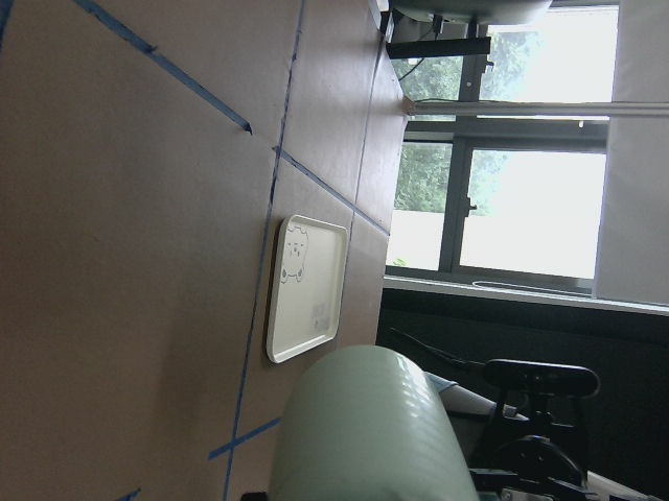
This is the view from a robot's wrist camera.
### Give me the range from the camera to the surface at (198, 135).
0.489 meters

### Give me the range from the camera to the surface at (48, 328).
0.345 meters

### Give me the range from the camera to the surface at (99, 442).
0.404 meters

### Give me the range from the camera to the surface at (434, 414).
0.147 meters

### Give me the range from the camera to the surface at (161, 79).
0.431 meters

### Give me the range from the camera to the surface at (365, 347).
0.176 meters

